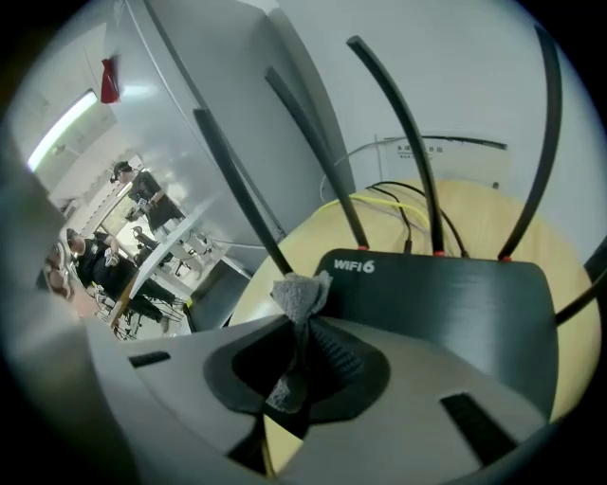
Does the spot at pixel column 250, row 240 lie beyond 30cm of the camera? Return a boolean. true
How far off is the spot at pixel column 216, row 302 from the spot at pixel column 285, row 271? about 67.1cm
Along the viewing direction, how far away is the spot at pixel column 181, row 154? about 22.1cm
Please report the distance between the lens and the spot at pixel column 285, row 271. about 13.6cm
